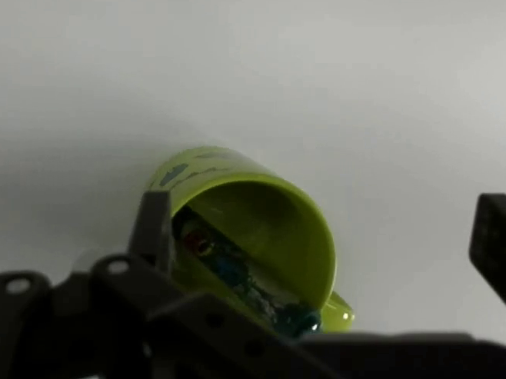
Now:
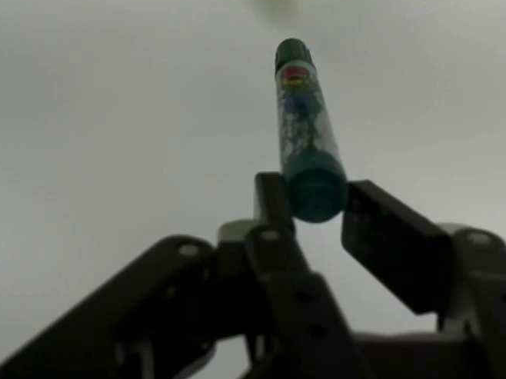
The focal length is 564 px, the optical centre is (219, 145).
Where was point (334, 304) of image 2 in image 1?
on the gripper
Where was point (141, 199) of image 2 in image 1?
out of view
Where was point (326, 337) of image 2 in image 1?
on the gripper
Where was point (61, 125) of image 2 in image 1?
out of view
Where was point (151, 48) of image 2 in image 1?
hidden
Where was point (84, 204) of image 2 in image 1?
out of view
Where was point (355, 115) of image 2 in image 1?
hidden
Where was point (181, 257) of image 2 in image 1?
on the gripper
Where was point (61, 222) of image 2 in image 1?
out of view
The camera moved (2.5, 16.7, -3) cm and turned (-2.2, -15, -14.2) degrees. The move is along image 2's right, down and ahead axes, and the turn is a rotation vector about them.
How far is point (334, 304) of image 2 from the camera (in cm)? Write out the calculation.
Match in image 1: it moves with the camera, so can't triangulate
Estimated depth ~ 9.7 cm
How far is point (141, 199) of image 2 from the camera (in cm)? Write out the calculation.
Match in image 1: out of view, so can't triangulate
Estimated depth ~ 40.6 cm
